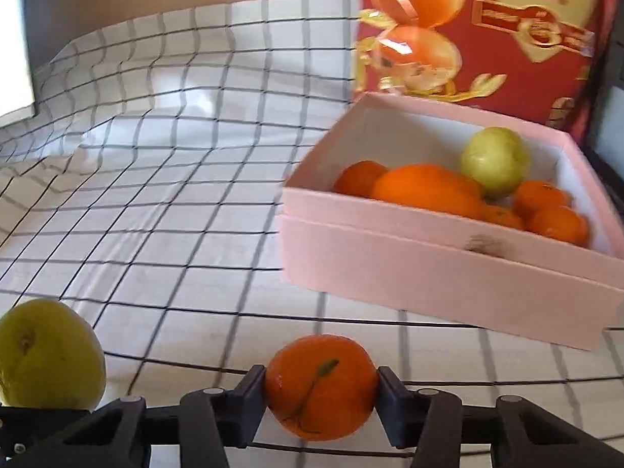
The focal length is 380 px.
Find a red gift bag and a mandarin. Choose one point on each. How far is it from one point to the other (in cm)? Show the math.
Red gift bag: pixel (493, 19), depth ≈ 24.6 cm
Mandarin: pixel (320, 387), depth ≈ 11.1 cm
Gap across the image ≈ 30.5 cm
Depth gap = 24.6 − 11.1 = 13.5 cm
Straight-line distance = √(gap across the image² + depth gap²) = √(30.5² + 13.5²) = 33.4 cm
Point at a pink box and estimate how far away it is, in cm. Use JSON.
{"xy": [447, 268], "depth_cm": 18.5}
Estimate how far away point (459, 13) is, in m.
0.25
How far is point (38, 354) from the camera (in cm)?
10.5
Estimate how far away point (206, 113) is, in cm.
37.3
